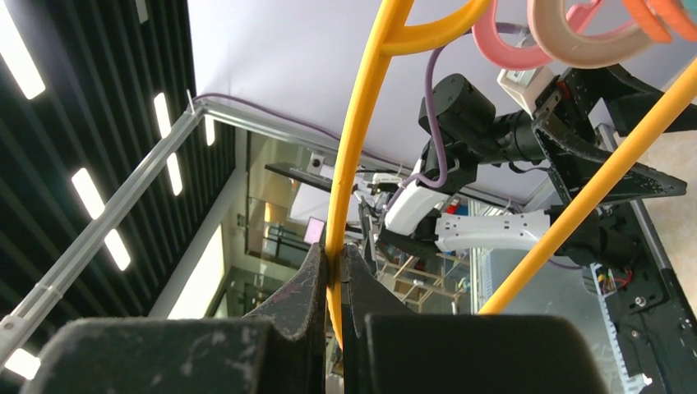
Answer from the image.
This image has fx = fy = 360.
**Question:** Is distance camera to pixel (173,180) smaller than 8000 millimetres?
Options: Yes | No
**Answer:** Yes

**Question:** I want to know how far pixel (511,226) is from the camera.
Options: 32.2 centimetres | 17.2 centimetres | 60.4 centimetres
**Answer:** 60.4 centimetres

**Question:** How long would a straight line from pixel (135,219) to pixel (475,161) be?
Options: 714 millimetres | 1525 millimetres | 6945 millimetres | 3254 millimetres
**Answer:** 3254 millimetres

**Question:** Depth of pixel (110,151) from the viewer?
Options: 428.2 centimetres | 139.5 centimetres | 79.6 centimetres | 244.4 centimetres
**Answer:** 244.4 centimetres

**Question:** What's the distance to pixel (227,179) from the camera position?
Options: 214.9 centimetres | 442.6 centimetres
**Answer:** 442.6 centimetres

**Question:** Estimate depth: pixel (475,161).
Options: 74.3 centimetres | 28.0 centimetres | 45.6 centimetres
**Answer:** 45.6 centimetres

